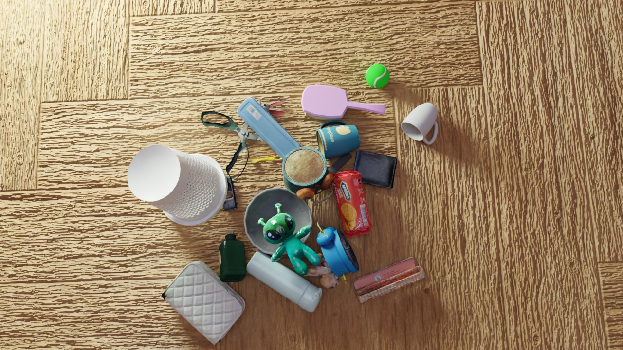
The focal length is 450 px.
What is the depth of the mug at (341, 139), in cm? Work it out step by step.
Endpoints: (316, 139), (360, 139)
Physical span: about 11.7 cm
Span in the image = 360 - 316 = 44 px
Distance from the camera = focal length * physical span / span in the image = 450 * 11.7 / 44 = 119.7 cm
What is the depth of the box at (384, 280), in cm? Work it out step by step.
Endpoints: (355, 292), (421, 266)
Physical span: about 18.2 cm
Span in the image = sqrt((421 - 355)^2 + (292 - 266)^2) = 71 px
Distance from the camera = focal length * physical span / span in the image = 450 * 18.2 / 71 = 115.4 cm
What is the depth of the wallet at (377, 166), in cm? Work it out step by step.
Endpoints: (354, 165), (394, 173)
Physical span: about 11.0 cm
Span in the image = sqrt((394 - 354)^2 + (173 - 165)^2) = 41 px
Distance from the camera = focal length * physical span / span in the image = 450 * 11.0 / 41 = 120.7 cm
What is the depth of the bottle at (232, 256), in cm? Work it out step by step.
Endpoints: (232, 230), (232, 282)
Physical span: about 13.3 cm
Span in the image = 282 - 230 = 52 px
Distance from the camera = focal length * physical span / span in the image = 450 * 13.3 / 52 = 115.1 cm
